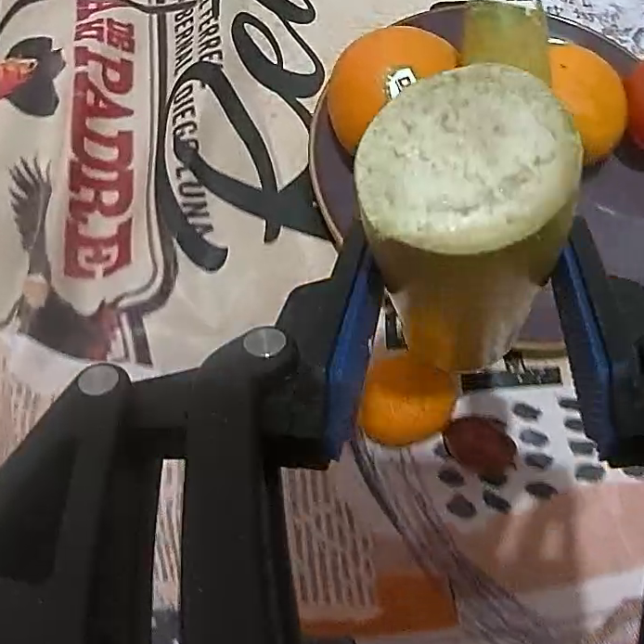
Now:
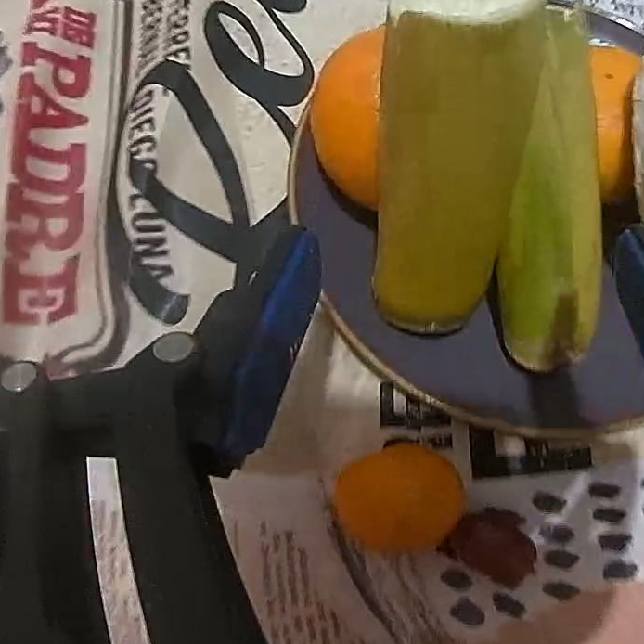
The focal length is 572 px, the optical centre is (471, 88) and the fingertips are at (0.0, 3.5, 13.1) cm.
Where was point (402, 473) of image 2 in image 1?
[404, 388]
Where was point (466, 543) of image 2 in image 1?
[458, 446]
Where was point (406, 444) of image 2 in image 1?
[408, 363]
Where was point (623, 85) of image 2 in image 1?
[575, 74]
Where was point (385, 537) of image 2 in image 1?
[390, 439]
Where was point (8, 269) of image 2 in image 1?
[70, 230]
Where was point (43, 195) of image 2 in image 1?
[97, 172]
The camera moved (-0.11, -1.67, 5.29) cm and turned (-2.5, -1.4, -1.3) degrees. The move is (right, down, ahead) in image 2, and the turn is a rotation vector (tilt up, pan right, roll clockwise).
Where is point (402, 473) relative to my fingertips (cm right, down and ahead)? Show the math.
Match in image 1: (404, 388)
Lens distortion: too large to triangulate
Depth by eye ~ 13.0 cm
Right of the camera ~ -1.9 cm
Down from the camera ~ 10.5 cm
From the fingertips = (right, down, depth) - fingertips = (-1.9, 10.5, 13.0) - (0.0, 3.5, 13.1) = (-1.9, 7.0, -0.1) cm
Would the fingertips close on that exact spot? no
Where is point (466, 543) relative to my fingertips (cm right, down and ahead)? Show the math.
Match in image 1: (458, 446)
Lens distortion: too large to triangulate
Depth by eye ~ 13.0 cm
Right of the camera ~ -0.2 cm
Down from the camera ~ 13.5 cm
From the fingertips = (right, down, depth) - fingertips = (-0.2, 13.5, 13.0) - (0.0, 3.5, 13.1) = (-0.2, 10.0, -0.1) cm
Would the fingertips close on that exact spot? no
